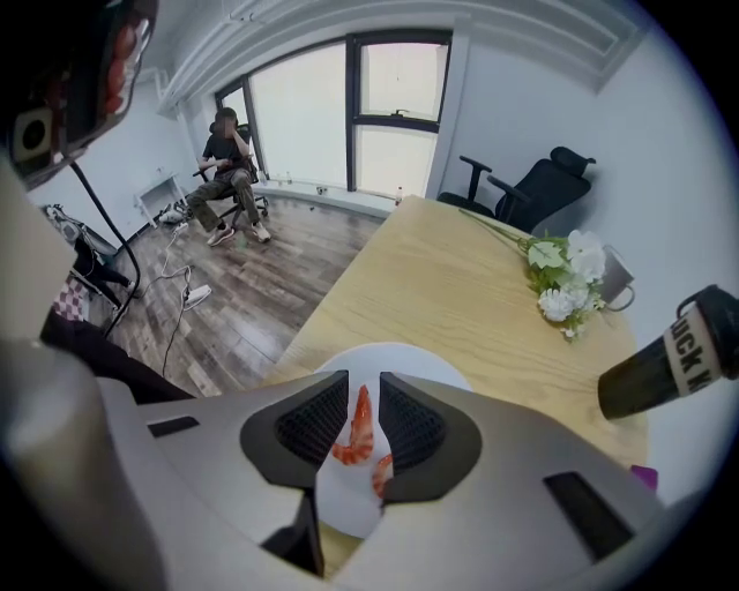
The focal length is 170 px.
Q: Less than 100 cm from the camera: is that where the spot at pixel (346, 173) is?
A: nope
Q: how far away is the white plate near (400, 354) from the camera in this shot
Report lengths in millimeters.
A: 148
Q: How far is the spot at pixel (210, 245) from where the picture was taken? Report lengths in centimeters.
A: 149.6
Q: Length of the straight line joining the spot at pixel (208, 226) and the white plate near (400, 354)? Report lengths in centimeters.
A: 221.6
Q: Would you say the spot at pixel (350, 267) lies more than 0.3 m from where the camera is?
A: nope
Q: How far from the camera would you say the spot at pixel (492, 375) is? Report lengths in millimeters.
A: 137
